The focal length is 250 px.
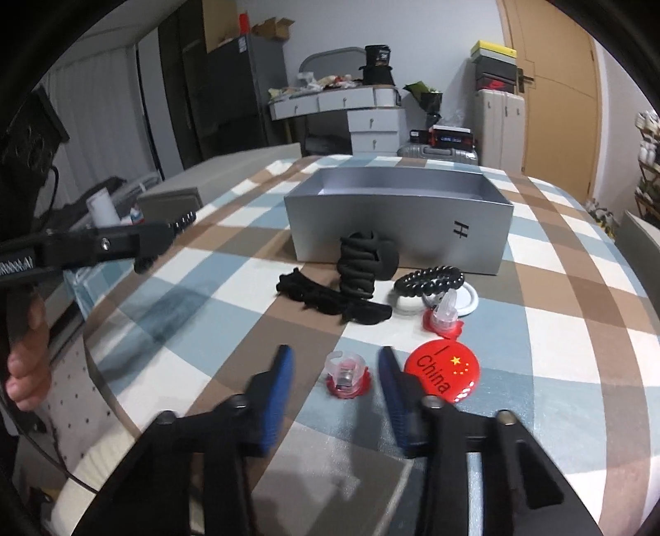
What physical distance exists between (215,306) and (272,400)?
144 millimetres

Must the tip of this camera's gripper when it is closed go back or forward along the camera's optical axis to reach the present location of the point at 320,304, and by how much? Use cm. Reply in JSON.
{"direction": "forward", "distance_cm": 4.7}

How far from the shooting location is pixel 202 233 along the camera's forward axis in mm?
325

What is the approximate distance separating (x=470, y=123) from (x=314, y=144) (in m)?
1.257

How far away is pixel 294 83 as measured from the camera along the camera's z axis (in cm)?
170.7

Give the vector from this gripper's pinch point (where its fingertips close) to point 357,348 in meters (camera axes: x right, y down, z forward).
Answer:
(0.011, 0.001, 0.022)

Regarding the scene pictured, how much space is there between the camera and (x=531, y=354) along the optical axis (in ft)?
0.406

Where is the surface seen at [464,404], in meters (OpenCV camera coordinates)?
(0.067, 0.062, 0.112)

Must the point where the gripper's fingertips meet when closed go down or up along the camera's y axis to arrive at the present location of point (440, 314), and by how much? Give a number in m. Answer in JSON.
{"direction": "up", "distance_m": 0.019}

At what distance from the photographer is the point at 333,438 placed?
10.9cm

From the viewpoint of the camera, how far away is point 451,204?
16.2cm

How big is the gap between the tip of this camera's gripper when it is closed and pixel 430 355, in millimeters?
52

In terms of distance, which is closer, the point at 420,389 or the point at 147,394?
the point at 420,389

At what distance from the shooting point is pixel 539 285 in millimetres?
169

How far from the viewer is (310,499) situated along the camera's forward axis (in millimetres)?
84

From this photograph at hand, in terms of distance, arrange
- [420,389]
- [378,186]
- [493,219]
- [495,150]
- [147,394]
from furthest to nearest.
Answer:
1. [495,150]
2. [378,186]
3. [493,219]
4. [147,394]
5. [420,389]

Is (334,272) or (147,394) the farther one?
(334,272)

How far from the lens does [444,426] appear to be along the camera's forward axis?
2.46 inches

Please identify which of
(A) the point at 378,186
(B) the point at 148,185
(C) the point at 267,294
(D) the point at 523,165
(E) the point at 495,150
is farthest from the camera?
(D) the point at 523,165

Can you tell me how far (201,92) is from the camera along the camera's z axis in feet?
5.148

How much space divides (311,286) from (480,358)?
4.92 inches

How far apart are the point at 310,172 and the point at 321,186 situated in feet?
0.888

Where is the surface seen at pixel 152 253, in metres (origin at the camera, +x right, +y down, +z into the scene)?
(-0.097, -0.017, 0.107)

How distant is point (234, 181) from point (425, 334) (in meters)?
0.495

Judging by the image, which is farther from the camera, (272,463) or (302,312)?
(302,312)

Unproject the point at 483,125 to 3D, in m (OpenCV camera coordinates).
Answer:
(0.871, -0.954, 1.101)

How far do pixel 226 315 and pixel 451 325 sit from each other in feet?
0.535
